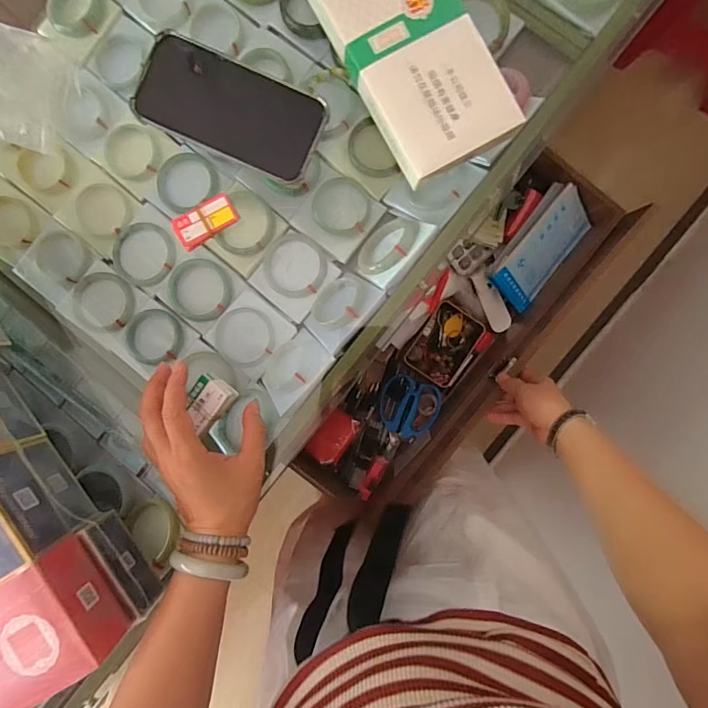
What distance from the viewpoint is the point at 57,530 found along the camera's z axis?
0.34 meters

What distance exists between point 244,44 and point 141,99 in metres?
0.18

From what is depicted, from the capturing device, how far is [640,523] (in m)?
0.38

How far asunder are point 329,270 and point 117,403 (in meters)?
0.29

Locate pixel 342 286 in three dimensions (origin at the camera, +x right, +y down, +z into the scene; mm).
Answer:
(-12, -72, 462)

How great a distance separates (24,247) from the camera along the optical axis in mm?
500

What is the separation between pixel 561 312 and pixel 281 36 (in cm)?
48.6

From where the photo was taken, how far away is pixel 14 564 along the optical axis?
0.30m

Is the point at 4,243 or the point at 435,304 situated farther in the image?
the point at 435,304

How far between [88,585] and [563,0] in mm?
717

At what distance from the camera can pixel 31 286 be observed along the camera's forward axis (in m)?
0.51

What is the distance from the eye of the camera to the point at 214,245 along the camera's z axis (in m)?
0.48

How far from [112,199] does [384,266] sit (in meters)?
0.33

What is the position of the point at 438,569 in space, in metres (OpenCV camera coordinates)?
(0.091, 0.231, 0.466)

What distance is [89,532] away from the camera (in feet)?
1.18

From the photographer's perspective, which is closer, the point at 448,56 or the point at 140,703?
the point at 140,703

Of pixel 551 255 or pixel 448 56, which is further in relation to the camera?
pixel 551 255

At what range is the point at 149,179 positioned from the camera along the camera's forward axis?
49.5cm

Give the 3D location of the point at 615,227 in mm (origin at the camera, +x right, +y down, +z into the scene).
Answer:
(368, -178, 624)

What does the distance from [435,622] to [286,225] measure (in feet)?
1.36

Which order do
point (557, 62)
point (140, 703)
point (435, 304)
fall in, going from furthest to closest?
point (435, 304), point (557, 62), point (140, 703)

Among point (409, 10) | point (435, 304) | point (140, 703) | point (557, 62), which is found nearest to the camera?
point (140, 703)

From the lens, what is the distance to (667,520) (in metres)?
0.36
